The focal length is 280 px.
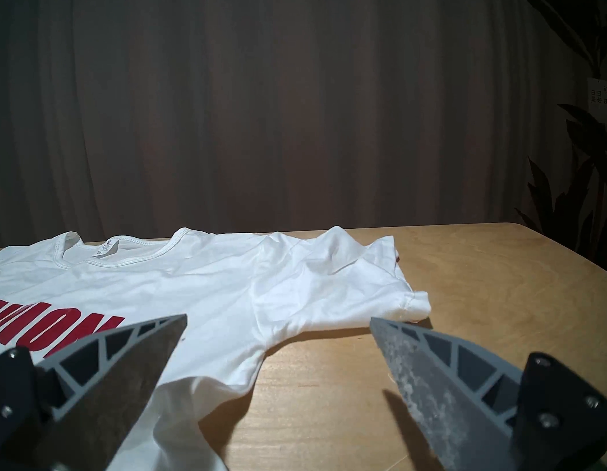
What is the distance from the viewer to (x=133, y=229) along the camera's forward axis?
3.245 feet

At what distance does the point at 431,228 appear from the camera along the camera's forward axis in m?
0.386

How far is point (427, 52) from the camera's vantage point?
2.718ft

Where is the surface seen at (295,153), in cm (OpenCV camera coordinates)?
(-2.4, -27.6, 94.1)

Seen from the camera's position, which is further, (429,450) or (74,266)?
(74,266)

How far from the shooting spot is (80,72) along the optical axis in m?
0.796

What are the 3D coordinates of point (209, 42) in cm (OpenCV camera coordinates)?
(-29.2, -61.8, 81.2)

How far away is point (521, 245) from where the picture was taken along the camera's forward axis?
32.2cm

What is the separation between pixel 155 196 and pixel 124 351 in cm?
102.5

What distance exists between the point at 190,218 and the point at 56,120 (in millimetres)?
610

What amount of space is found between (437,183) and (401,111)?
276mm

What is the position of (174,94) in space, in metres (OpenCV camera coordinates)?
(-0.419, -0.466, 0.852)

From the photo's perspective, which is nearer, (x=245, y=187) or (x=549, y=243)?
(x=549, y=243)

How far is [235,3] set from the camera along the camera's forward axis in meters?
0.778

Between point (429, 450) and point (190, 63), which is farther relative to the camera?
point (190, 63)

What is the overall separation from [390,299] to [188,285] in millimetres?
177

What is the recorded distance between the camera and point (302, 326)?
0.184 metres

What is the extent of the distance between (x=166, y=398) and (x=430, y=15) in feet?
3.686

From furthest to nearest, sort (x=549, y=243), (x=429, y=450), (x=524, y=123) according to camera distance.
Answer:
(x=524, y=123) → (x=549, y=243) → (x=429, y=450)

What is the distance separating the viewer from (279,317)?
0.196 meters

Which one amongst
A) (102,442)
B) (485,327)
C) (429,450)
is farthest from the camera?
(485,327)

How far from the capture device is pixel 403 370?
9.1cm

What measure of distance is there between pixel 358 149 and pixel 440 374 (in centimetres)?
93.0
